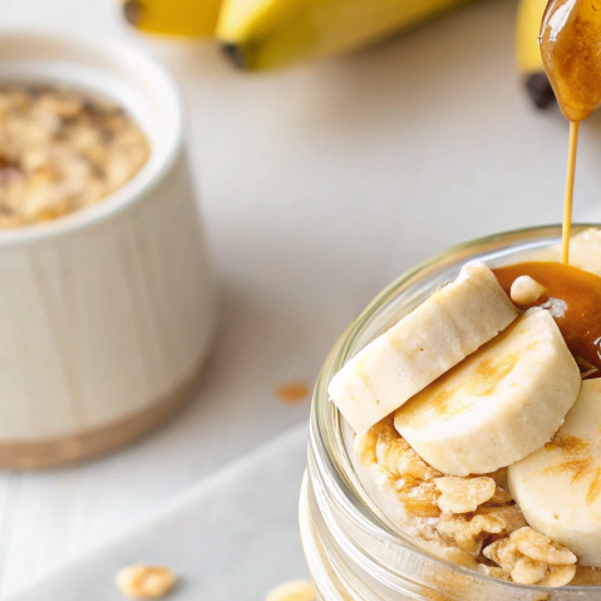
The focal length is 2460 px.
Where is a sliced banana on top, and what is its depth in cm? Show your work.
Position in the image: (494, 400)
Edge pixels: (420, 456), (565, 348)
Size in pixels = sqrt((565 - 420)**2 + (456 - 348)**2) = 181 px
Real size ~ 2.7 cm
Distance = focal length * real size / size in pixels = 2460 * 2.7 / 181 = 36.7 cm
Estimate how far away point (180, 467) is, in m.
0.568
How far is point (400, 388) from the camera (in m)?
0.369
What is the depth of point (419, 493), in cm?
37.0
